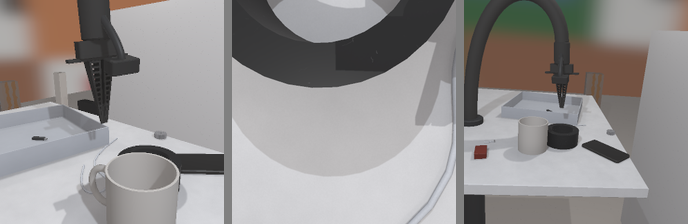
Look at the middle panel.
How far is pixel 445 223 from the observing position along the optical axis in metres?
0.196

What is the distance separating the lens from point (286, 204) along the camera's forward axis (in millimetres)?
206

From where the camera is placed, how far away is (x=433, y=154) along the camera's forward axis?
19.2 centimetres

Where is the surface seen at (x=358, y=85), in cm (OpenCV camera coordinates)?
(0.8, -1.3, 19.2)

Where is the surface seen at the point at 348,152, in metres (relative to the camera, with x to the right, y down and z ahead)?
(0.002, 0.021, 0.197)

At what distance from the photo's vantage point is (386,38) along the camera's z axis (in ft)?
0.458

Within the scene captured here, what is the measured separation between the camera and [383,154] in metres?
0.195

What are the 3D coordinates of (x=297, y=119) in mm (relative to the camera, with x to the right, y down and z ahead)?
(-24, 4, 198)

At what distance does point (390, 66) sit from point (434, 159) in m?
0.072

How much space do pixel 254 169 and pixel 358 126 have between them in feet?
0.199

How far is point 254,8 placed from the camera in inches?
6.35

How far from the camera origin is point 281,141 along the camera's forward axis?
0.201 m

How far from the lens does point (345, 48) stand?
142 mm

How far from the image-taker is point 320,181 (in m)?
0.201
